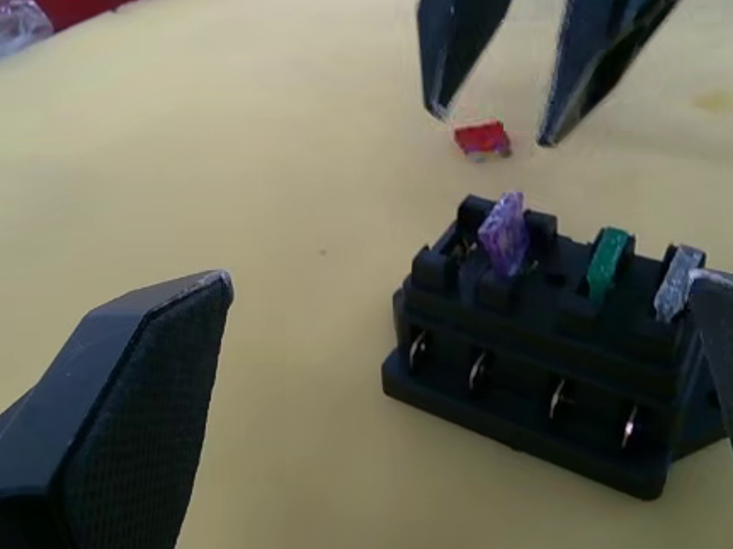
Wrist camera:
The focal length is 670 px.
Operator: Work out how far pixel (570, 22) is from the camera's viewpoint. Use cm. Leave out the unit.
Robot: 11.9
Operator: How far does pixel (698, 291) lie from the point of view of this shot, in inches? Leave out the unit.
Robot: 3.8
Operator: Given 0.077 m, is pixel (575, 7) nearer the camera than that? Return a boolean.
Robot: False
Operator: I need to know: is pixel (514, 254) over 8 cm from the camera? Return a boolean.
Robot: True
